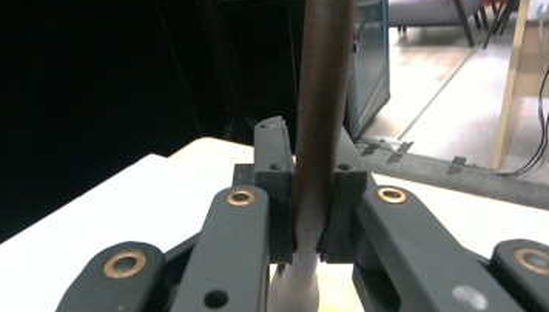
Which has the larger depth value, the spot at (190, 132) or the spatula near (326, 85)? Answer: The spot at (190, 132) is more distant.
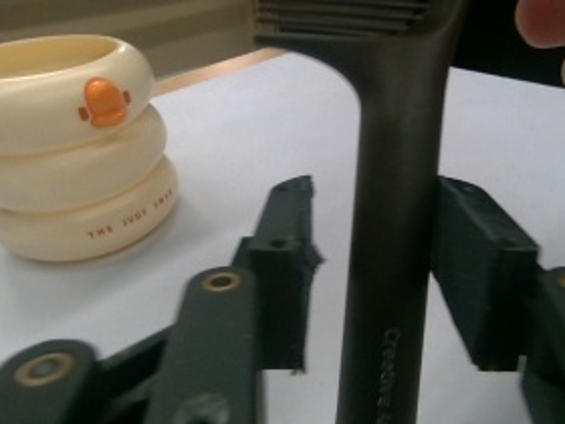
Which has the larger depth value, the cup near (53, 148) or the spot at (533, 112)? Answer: The spot at (533, 112) is more distant.
